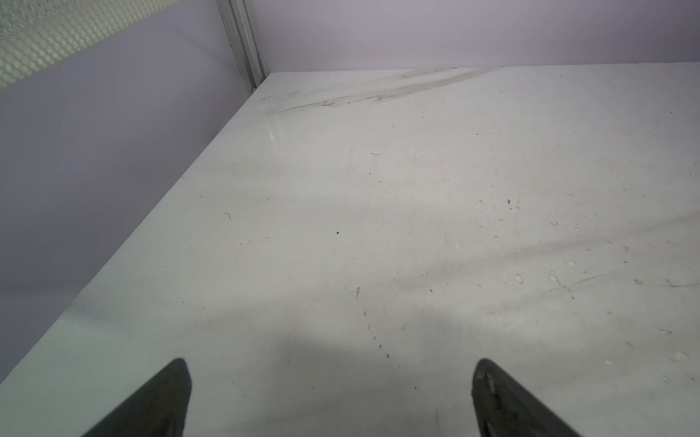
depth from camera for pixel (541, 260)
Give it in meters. It's about 0.181 meters away.
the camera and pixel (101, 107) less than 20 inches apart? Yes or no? yes
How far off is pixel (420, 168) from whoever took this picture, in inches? It's roughly 9.7 inches from the lens.
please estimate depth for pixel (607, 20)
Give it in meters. Somewhere near 0.330 meters.
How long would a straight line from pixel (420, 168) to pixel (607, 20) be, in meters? roughly 0.295 meters
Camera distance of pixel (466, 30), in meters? Roughly 0.364 meters from the viewpoint.
